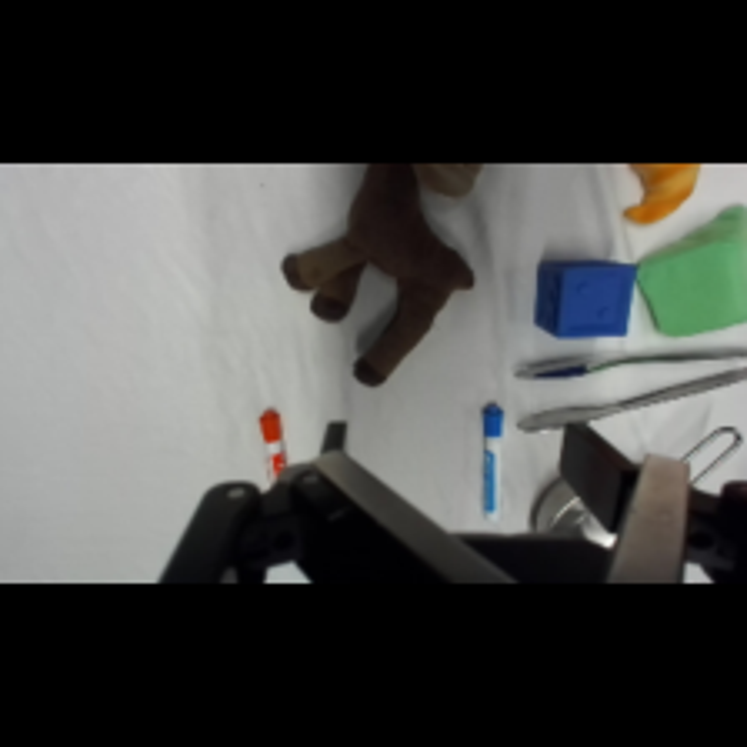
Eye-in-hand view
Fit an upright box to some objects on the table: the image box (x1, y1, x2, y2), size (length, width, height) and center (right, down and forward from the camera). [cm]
blue cube: [537, 260, 637, 340]; [6.4, 6.3, 4.4]; [17.5, -6.4, 34.5] cm
brown stuffed animal: [283, 163, 474, 387]; [14.3, 12.4, 5.2]; [0.7, -8.4, 33.3] cm
blue marker: [484, 404, 504, 520]; [12.3, 2.2, 1.6]; [12.2, 9.1, 40.3] cm

